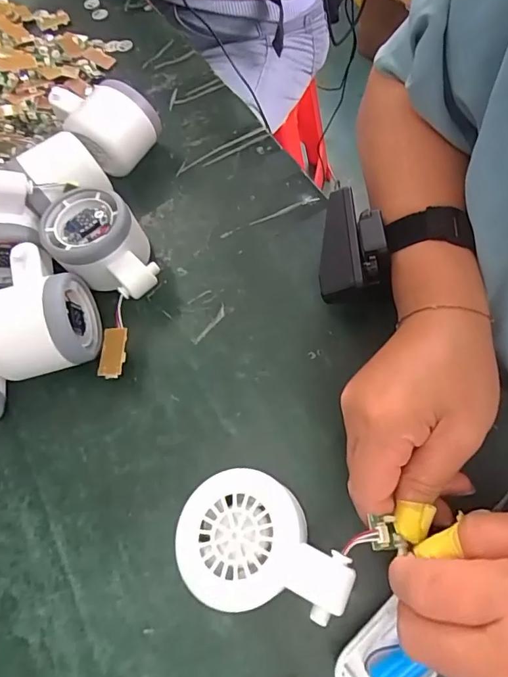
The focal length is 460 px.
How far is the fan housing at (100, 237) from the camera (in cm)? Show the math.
Edge pixels: (63, 193), (147, 294)
True span ≈ 9.2 cm
Span in the image = √((147 - 63)² + (294 - 193)²) = 131 px
Distance from the camera = focal length × true span / span in the image = 460 × 9.2 / 131 = 32.3 cm
